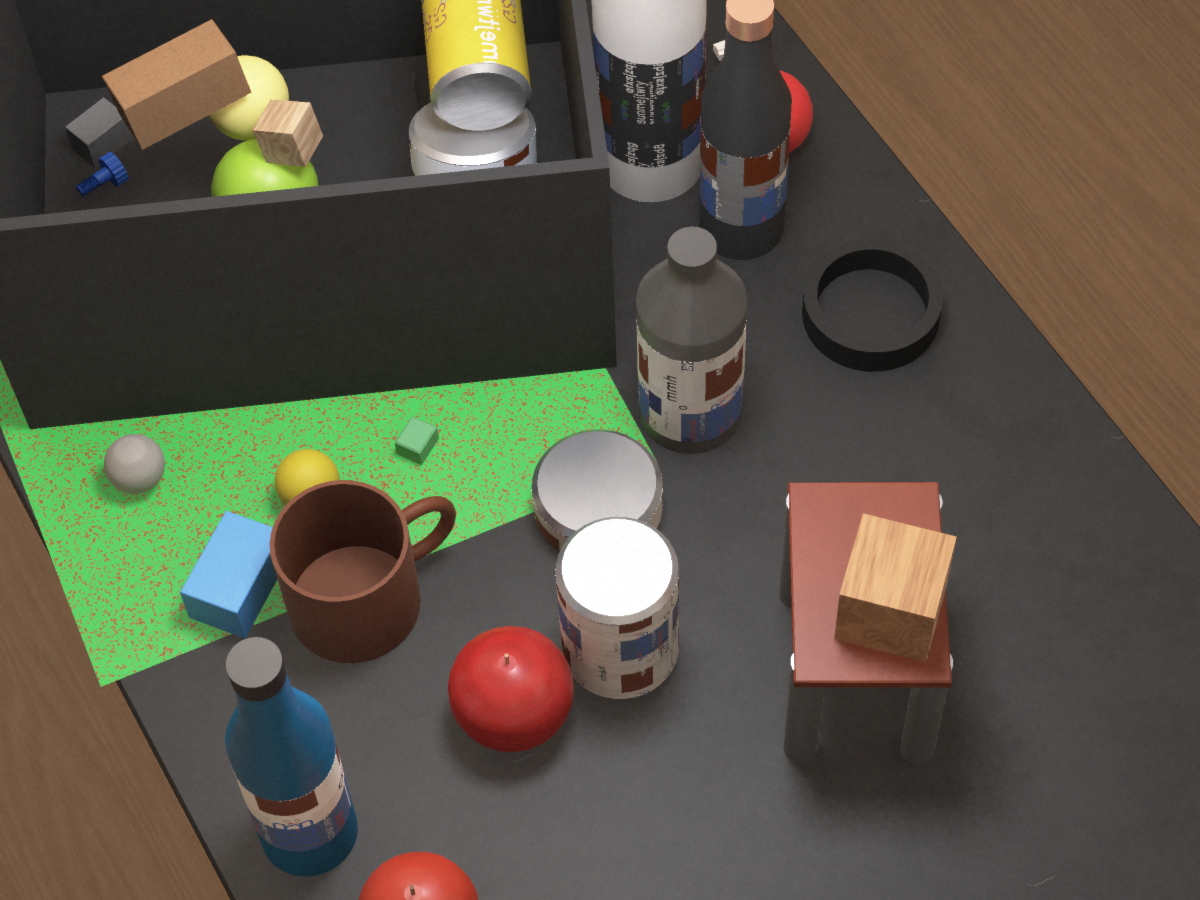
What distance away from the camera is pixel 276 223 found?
1503mm

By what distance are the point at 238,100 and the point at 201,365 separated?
0.584ft

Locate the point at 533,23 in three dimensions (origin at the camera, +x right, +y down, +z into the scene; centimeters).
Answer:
(-4.9, -31.3, 180.8)

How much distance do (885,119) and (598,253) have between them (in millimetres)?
1479

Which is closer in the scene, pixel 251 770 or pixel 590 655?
pixel 251 770

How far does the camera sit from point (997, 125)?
9.737 feet

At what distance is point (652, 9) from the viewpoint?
158.6 cm

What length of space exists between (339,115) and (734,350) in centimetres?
40.7

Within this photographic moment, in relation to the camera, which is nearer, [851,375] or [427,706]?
[427,706]

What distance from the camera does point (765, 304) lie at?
5.590 feet

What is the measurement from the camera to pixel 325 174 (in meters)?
1.769

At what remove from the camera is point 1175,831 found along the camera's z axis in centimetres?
149.4

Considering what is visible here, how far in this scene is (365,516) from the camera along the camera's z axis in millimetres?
1571

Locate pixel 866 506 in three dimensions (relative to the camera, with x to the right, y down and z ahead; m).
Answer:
(0.160, 0.034, 1.479)

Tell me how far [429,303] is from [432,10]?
0.653 feet

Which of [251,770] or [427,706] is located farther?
[427,706]

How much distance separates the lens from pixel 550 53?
1.822m

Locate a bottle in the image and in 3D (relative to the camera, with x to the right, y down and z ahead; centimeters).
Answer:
(745, 138), at (9.5, -20.4, 160.8)
